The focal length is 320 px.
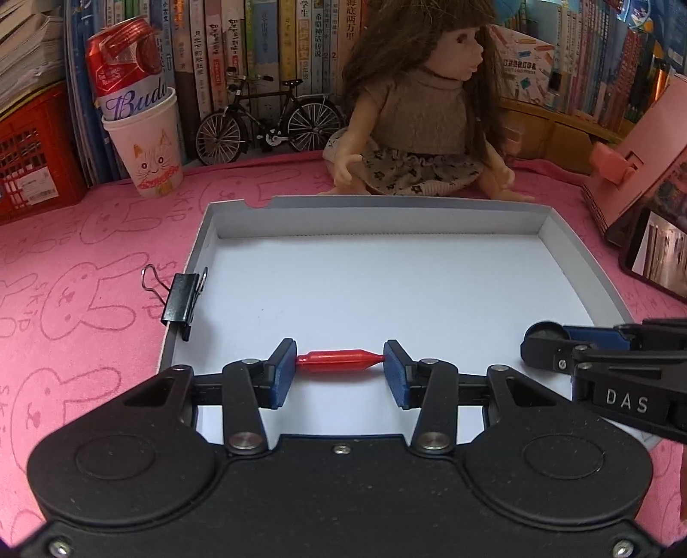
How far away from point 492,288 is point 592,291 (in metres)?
0.10

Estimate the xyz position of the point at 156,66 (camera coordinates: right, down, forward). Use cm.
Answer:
(-16.5, -18.2, 20.6)

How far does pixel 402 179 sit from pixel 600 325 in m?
0.23

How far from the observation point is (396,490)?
0.05 m

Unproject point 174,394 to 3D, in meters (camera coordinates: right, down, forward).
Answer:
(-0.046, 0.034, 0.075)

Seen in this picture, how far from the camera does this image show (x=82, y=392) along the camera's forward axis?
14.0 centimetres

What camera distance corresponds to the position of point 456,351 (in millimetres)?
184

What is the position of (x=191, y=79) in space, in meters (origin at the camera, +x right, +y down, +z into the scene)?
(-0.169, -0.215, 0.283)

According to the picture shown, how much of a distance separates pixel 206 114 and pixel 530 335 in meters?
0.38

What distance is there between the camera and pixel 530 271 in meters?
0.24

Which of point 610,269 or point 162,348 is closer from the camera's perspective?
point 162,348

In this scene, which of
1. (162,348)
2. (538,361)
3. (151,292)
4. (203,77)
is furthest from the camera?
(203,77)

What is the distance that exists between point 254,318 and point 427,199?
0.508 ft

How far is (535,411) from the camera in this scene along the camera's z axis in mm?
63

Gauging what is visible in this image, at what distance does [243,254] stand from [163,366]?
0.11m

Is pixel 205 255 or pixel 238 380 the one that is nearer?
pixel 238 380

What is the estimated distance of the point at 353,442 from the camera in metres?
0.06

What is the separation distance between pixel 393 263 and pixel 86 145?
37.0 cm

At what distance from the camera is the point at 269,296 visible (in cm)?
20.3

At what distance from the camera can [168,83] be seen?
275mm

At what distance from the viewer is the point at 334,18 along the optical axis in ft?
0.89

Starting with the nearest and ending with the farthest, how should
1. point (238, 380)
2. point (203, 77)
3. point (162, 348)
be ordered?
point (238, 380)
point (162, 348)
point (203, 77)
